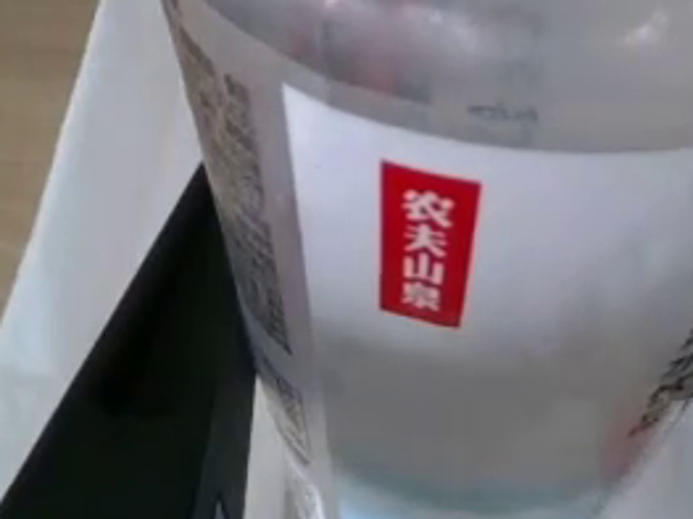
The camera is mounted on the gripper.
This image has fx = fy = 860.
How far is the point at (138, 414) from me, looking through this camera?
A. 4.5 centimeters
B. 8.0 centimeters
B.
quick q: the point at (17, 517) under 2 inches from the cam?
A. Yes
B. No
B.
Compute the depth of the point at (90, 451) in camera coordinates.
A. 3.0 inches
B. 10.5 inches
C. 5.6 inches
A.
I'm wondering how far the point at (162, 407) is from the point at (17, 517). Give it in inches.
0.6 inches
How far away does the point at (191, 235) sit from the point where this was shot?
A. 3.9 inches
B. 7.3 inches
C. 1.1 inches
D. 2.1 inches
A.
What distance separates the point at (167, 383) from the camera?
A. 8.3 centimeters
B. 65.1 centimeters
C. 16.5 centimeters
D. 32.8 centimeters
A.
